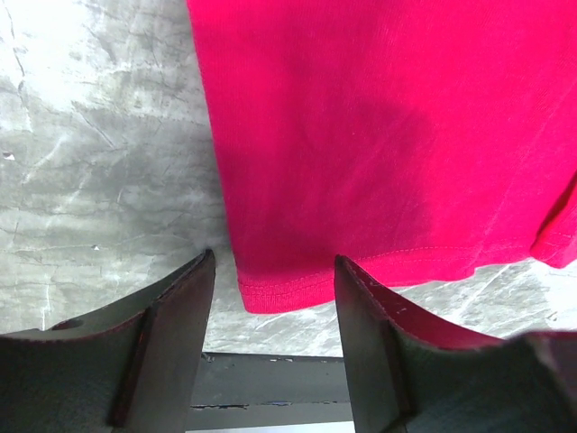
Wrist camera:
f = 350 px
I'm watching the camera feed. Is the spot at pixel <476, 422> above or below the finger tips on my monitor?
Below
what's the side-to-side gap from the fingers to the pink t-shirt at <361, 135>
Right 1.2 inches
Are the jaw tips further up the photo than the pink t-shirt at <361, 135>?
No
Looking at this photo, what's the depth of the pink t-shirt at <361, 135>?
About 4.5 inches
